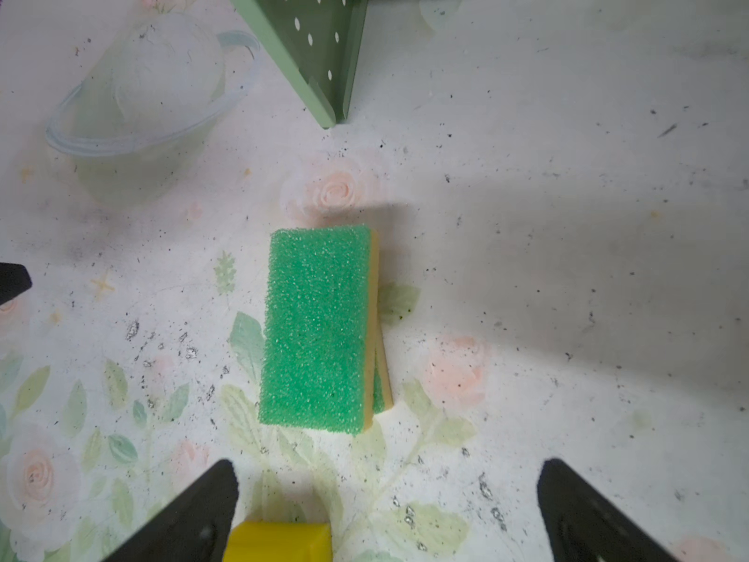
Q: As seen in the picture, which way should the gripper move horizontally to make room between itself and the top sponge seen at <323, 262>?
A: Right.
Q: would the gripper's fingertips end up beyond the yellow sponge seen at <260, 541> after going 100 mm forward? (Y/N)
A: Y.
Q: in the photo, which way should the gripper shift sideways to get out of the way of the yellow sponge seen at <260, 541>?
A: Right.
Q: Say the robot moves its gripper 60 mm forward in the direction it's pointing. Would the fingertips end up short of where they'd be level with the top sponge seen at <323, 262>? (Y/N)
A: Y.
